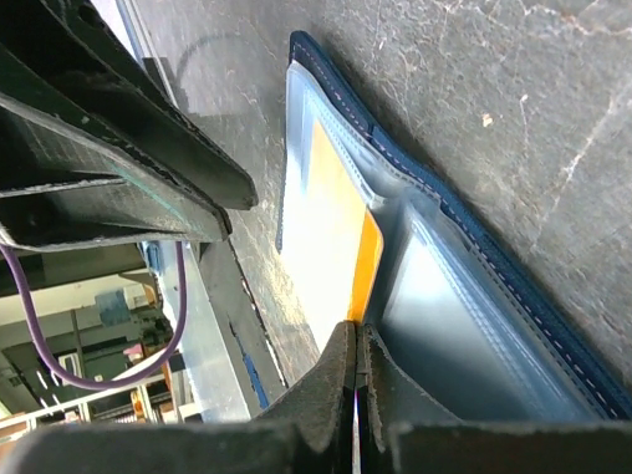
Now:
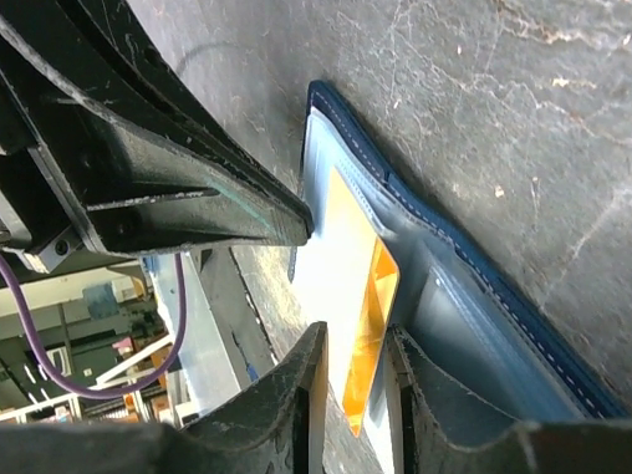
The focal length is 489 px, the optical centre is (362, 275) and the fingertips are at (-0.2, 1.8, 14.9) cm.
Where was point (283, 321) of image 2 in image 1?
[276, 304]
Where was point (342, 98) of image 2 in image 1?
[327, 48]
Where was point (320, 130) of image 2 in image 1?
[300, 85]
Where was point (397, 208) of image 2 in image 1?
[381, 164]
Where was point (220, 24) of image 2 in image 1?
out of view
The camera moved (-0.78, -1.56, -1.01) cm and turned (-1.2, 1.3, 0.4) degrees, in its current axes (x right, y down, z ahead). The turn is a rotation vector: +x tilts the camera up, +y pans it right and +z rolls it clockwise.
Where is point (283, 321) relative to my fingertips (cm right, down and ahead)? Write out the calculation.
Same point in image 1: (276, 304)
Lens distortion: small
With the camera's turn undone = (276, 304) rotated by (1.2, -1.3, -0.4) degrees = (265, 294)
Parallax in y = 294 - 321 = -27 px
Pixels from centre = 294 - 275 = 19 px
Depth = (focal length · move down - pixels from centre · move ahead) / parallax = (489 · (-1.56) - 19 · (-1.01)) / (-27) = (-762.84 - (-19.19)) / (-27) = -743.65 / (-27) = 27.5 cm
Right of the camera = (x - centre x) · depth / focal length = (283 - 362) · 27.5 / 489 = -4.4 cm
Down from the camera = (y - centre y) · depth / focal length = (321 - 275) · 27.5 / 489 = 2.6 cm
Offset = (right, down, depth) - fingertips = (-4.4, 2.6, 27.5) - (-0.2, 1.8, 14.9) = (-4.2, 0.8, 12.6) cm
If I closed now, would that point be between the fingertips? no
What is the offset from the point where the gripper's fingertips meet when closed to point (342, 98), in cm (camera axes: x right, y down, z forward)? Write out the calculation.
Same point in image 1: (327, 48)
Lens distortion: small
With the camera's turn undone = (327, 48) rotated by (1.2, -1.3, -0.4) degrees = (314, 35)
Parallax in y = 35 - 98 = -63 px
Pixels from centre = 35 - 275 = -240 px
Depth = (focal length · move down - pixels from centre · move ahead) / parallax = (489 · (-1.56) - (-240) · (-1.01)) / (-63) = (-762.84 - 242.4) / (-63) = -1005.24 / (-63) = 16.0 cm
Right of the camera = (x - centre x) · depth / focal length = (342 - 362) · 16.0 / 489 = -0.7 cm
Down from the camera = (y - centre y) · depth / focal length = (98 - 275) · 16.0 / 489 = -5.8 cm
Offset = (right, down, depth) - fingertips = (-0.7, -5.8, 16.0) - (-0.2, 1.8, 14.9) = (-0.5, -7.6, 1.1) cm
If I closed now, would that point be between the fingertips? no
